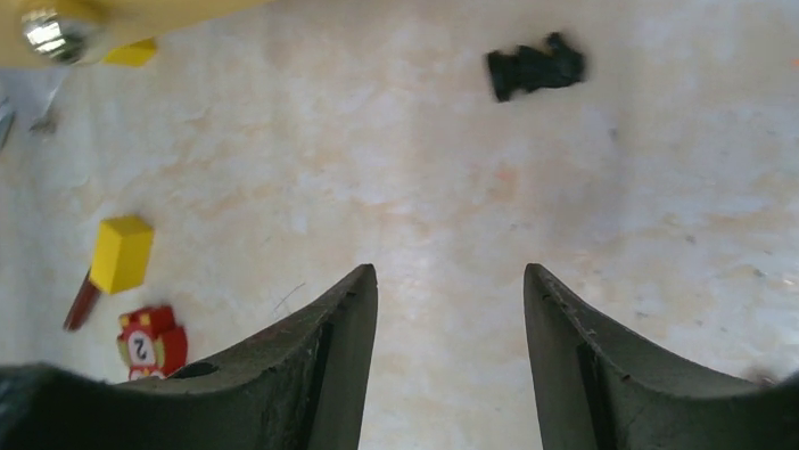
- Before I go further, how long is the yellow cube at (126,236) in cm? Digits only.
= 5.6
